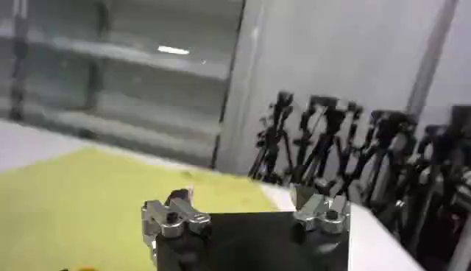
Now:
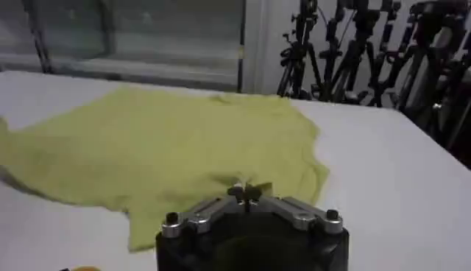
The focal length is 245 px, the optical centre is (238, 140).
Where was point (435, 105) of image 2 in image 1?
[397, 202]
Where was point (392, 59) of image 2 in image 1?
[358, 153]
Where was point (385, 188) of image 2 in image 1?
out of view
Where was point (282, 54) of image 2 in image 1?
[259, 135]
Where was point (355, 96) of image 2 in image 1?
[325, 184]
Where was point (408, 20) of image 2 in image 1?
[370, 123]
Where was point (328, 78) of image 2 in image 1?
[300, 163]
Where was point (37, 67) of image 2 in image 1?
[7, 109]
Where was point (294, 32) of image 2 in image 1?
[270, 117]
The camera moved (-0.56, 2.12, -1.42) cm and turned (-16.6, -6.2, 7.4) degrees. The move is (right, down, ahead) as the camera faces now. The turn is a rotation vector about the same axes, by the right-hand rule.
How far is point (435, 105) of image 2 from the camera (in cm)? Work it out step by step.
Match in image 1: (397, 202)
Lens distortion: small
Without the rotation = (397, 202) rotated by (16.6, 6.2, -7.4) degrees = (437, 108)
Shift in y = 108 - 105 = 3 px, too small to triangulate
Depth ≈ 99.1 cm
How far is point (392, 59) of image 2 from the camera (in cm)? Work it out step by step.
Match in image 1: (358, 153)
Lens distortion: small
Without the rotation = (358, 153) rotated by (16.6, 6.2, -7.4) degrees = (394, 60)
Shift in x = 394 - 392 = 2 px, too small to triangulate
Depth ≈ 121.5 cm
